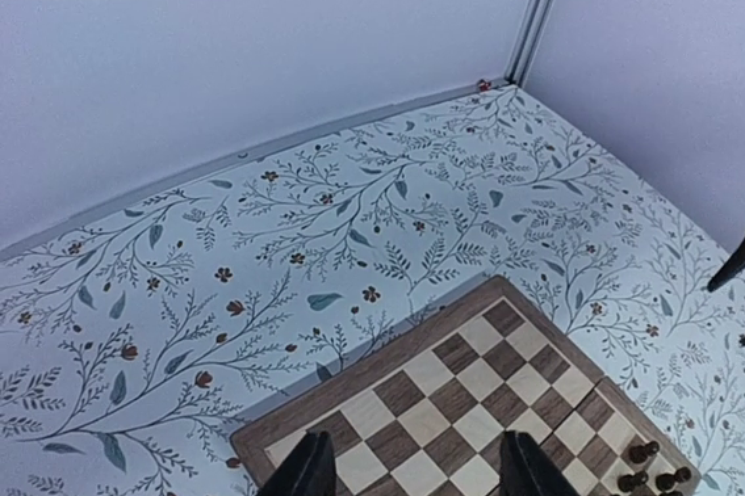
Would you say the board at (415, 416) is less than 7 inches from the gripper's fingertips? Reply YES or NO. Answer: NO.
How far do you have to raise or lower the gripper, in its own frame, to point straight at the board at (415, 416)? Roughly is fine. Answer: Down by 18 centimeters.
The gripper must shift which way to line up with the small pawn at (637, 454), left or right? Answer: Right.
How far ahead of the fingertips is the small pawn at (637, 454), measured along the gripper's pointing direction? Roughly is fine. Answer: About 14 centimeters.
